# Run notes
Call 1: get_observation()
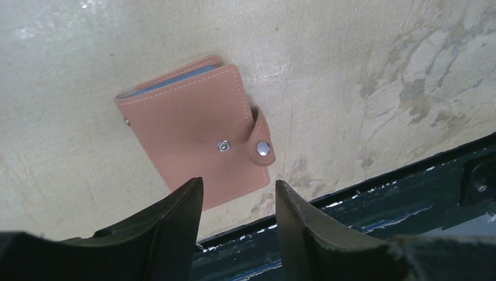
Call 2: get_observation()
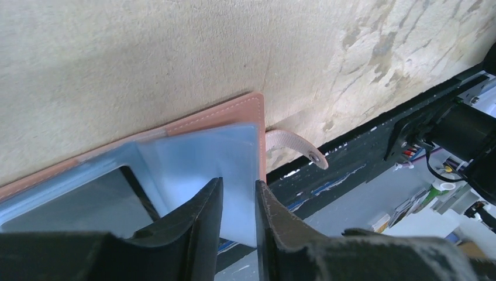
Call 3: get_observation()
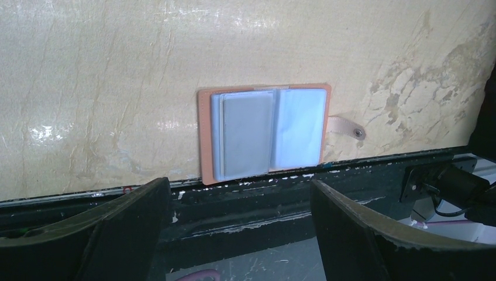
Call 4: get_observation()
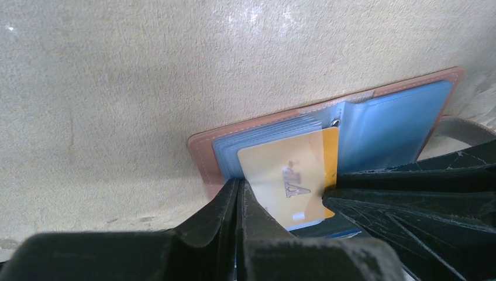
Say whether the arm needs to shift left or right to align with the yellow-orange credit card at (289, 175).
Right.
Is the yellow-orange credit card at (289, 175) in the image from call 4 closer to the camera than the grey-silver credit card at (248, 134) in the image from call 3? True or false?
True.
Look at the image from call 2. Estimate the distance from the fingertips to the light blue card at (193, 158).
Roughly 3.0 centimeters.
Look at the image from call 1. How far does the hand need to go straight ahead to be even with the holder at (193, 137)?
Roughly 3.6 centimeters.
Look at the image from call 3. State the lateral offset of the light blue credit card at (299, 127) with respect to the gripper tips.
Right by 6.5 centimeters.
